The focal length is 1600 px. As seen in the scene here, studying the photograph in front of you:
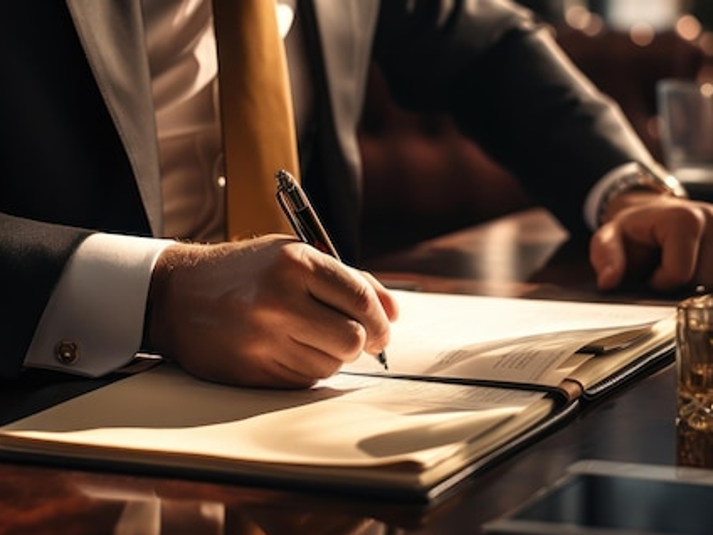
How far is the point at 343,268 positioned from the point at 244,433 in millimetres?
175

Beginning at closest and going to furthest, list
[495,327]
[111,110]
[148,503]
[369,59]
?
[148,503], [495,327], [111,110], [369,59]

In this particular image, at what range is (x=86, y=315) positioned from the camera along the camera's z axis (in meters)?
1.13

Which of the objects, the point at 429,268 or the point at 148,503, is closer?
the point at 148,503

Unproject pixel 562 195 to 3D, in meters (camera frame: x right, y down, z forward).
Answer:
(0.25, -0.09, 1.94)

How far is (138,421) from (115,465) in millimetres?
77

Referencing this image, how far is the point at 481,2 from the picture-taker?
222cm

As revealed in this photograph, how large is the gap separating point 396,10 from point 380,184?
3.62 feet

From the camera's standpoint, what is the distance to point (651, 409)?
3.39 feet

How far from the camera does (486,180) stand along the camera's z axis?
132 inches

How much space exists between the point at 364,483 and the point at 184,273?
349 millimetres

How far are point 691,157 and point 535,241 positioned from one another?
0.54 metres

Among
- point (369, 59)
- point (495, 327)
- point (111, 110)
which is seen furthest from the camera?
point (369, 59)

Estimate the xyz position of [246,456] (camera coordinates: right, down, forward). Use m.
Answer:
(-0.06, 0.10, 0.86)

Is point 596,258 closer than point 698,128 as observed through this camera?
Yes

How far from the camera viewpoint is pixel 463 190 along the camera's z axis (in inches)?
132

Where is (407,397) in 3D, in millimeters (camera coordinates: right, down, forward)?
(32, 82, 1013)

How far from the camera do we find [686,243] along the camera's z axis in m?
1.55

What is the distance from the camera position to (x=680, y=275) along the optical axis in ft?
5.04

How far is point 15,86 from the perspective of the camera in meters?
1.50

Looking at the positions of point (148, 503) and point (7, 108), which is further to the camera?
point (7, 108)

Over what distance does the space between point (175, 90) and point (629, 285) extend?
0.53 meters

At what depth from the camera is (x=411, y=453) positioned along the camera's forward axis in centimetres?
85
